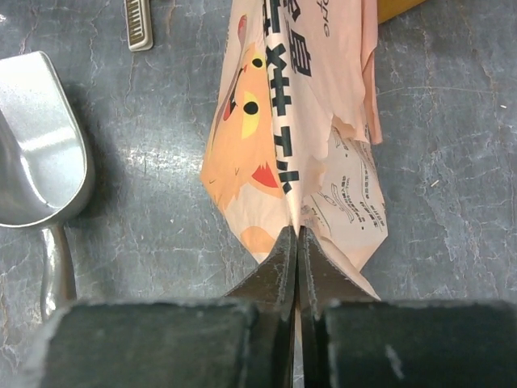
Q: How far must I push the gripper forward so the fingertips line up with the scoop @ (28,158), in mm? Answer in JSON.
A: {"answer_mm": 121}
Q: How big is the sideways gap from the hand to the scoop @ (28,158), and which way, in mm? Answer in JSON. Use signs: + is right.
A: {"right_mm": -219}
